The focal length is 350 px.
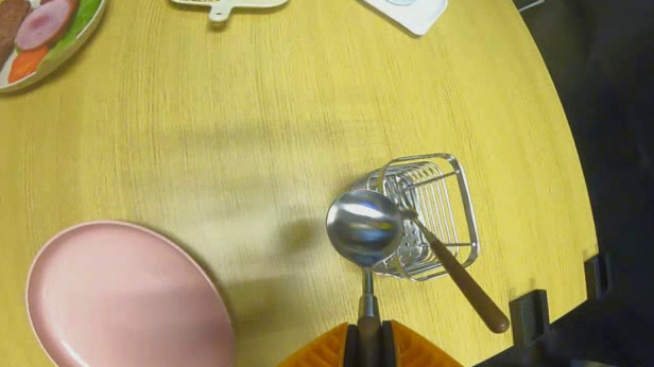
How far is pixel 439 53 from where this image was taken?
428 millimetres

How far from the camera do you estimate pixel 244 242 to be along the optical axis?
30.3 centimetres

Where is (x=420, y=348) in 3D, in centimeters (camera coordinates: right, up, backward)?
(3.2, -6.9, -11.0)

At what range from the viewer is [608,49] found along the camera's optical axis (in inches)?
19.48

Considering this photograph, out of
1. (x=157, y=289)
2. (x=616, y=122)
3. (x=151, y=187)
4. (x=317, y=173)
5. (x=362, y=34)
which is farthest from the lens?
(x=616, y=122)

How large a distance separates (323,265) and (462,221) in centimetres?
16.6

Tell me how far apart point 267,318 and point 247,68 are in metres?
0.288

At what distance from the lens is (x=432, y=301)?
0.336 metres

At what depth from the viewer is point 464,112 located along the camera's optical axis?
0.410 meters

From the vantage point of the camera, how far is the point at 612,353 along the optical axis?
0.712 m

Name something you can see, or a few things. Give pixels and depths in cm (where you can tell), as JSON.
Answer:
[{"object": "round pink plate", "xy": [126, 315], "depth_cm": 25.1}, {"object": "food platter", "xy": [39, 27]}, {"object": "chrome wire cutlery holder", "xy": [434, 211]}, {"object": "white coaster", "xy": [419, 16], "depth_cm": 42.1}, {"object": "wooden-handled fork", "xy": [466, 287]}, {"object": "polished metal spoon", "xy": [365, 227]}]

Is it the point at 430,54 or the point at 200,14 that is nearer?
the point at 200,14

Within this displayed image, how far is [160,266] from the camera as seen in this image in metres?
0.268

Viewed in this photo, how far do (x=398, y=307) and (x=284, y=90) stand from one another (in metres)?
0.282

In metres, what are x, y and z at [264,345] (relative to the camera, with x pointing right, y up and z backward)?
(-0.061, -0.167, -0.283)

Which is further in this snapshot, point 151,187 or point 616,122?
point 616,122

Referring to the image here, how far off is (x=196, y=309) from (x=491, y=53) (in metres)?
0.543

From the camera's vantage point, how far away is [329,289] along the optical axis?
31.2 cm
